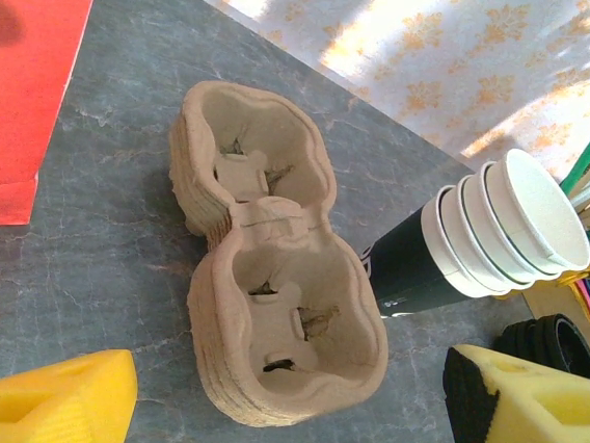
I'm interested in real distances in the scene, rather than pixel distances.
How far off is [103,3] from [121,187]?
18.6 cm

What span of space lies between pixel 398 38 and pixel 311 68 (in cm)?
11.2

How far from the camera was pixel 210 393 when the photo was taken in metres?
0.20

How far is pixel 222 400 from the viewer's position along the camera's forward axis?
0.657ft

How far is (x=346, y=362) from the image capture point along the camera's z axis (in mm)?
243

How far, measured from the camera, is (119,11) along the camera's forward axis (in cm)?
35.2

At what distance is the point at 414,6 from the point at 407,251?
0.31 meters

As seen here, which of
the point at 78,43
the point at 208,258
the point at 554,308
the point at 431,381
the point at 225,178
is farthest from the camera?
the point at 554,308

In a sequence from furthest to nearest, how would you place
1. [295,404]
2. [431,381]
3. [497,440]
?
1. [431,381]
2. [295,404]
3. [497,440]

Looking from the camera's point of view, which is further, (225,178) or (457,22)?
(457,22)

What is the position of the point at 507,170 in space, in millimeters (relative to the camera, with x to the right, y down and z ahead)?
(131, -32, 253)

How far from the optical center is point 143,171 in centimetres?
29.4

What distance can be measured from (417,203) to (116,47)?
358mm

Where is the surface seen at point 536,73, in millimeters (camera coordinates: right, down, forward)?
(313, -192, 533)

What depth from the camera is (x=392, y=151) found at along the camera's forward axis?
519 mm

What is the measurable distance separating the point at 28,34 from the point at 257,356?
0.19 metres

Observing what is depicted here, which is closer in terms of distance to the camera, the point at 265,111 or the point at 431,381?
the point at 265,111

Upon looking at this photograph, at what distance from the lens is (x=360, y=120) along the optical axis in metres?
0.51

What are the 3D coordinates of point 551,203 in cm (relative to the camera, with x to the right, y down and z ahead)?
(17.7, -1.3, 28.5)

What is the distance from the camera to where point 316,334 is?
0.26m

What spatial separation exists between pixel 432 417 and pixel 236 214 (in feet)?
0.84

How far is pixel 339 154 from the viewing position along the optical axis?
0.45 meters

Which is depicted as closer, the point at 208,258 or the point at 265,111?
the point at 208,258
